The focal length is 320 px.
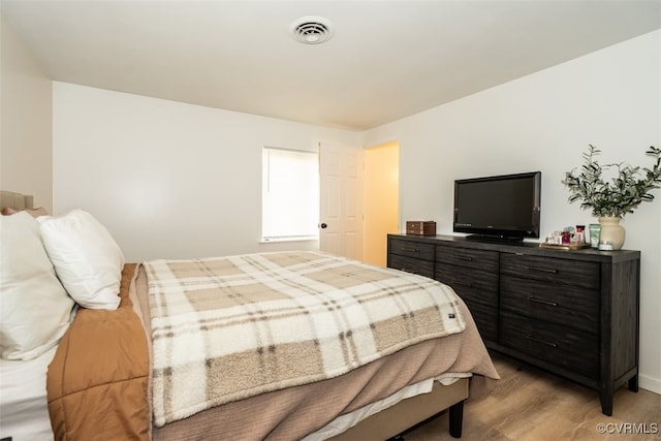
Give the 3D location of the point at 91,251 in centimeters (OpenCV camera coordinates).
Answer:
(-99, 13, 132)

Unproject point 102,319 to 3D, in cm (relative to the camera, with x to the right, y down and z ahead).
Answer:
(-80, 35, 111)

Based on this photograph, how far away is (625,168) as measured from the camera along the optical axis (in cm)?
228

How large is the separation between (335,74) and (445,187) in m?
1.78

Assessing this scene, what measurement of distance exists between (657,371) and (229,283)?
9.52ft

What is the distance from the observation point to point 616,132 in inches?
92.3

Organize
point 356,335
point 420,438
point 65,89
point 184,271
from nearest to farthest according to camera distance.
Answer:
point 356,335 < point 420,438 < point 184,271 < point 65,89

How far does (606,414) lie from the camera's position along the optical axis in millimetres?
1913

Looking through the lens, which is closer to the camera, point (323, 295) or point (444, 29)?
point (323, 295)

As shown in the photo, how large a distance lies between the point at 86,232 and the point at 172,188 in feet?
7.93

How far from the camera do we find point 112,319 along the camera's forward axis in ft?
3.66

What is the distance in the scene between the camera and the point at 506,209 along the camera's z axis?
2854 millimetres

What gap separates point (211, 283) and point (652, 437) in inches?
100

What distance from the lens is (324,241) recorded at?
15.0ft

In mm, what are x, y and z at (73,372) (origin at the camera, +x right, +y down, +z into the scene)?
(-687, 407, 851)

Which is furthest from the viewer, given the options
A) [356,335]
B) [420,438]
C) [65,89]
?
[65,89]

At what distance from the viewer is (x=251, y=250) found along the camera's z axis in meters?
4.17

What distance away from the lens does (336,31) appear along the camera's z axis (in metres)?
2.18

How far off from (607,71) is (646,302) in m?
1.70

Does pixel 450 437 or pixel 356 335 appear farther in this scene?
pixel 450 437

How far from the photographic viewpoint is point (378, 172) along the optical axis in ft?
17.2

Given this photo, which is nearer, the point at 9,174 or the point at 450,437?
the point at 450,437

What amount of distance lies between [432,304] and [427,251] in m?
1.69
